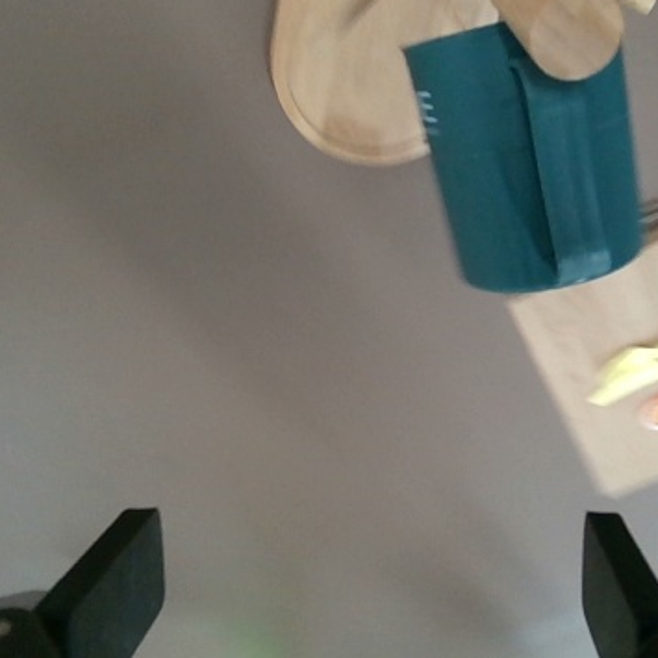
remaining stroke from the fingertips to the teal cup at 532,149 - 4.7 centimeters.
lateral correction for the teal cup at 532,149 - Right.
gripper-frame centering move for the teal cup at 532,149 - Right 4.3 centimeters / up 9.6 centimeters.
